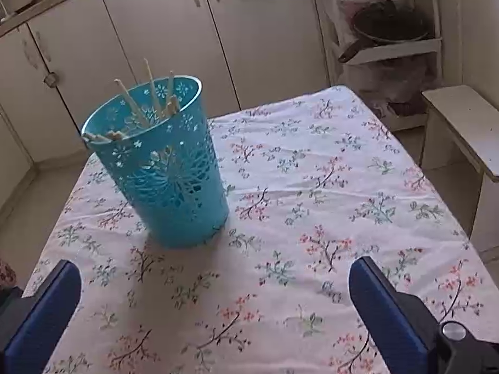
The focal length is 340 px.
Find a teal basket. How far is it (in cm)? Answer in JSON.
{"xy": [169, 176], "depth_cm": 30.9}
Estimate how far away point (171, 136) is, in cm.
28.9
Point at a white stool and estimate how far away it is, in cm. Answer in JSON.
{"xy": [485, 146], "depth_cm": 54.9}
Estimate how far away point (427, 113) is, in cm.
75.0
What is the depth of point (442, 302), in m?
0.215
